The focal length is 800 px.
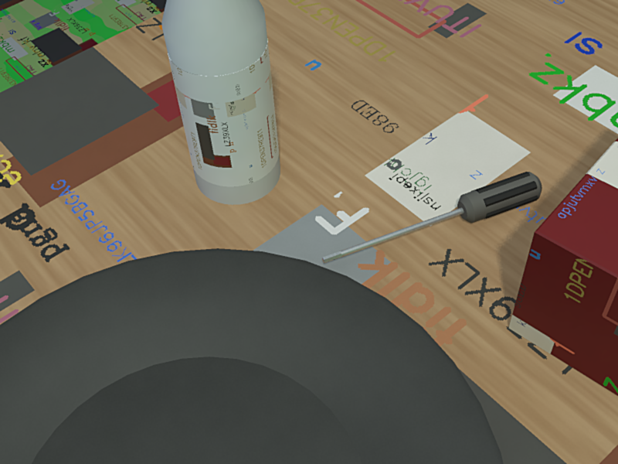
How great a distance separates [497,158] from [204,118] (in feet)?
0.57

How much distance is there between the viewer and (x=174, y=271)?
40.6 centimetres

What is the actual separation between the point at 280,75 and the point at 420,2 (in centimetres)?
12.4

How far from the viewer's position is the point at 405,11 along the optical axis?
566 millimetres

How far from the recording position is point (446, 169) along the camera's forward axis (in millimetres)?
465

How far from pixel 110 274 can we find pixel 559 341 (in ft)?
0.72

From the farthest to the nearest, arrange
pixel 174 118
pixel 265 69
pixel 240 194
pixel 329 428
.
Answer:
pixel 174 118 > pixel 240 194 > pixel 265 69 > pixel 329 428

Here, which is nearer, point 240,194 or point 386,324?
point 386,324

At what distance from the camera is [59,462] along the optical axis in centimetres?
35.5

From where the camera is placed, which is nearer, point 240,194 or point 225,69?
point 225,69

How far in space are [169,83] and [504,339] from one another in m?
0.27

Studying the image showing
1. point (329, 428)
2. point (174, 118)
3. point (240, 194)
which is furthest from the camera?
point (174, 118)

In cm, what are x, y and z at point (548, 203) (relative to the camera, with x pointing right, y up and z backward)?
(13.3, 1.6, -44.5)

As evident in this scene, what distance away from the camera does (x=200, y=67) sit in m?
0.38

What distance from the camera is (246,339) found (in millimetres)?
389

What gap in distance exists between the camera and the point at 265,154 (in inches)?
17.19

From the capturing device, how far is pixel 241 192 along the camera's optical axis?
0.45 metres

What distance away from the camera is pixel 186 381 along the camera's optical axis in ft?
1.24

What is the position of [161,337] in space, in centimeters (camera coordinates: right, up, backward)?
(-7.2, -5.1, -39.1)

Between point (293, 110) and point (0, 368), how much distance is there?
23.3cm

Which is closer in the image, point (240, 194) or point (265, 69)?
point (265, 69)

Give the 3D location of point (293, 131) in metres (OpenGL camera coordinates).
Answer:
(-0.010, 0.061, -0.491)

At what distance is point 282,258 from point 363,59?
0.19m
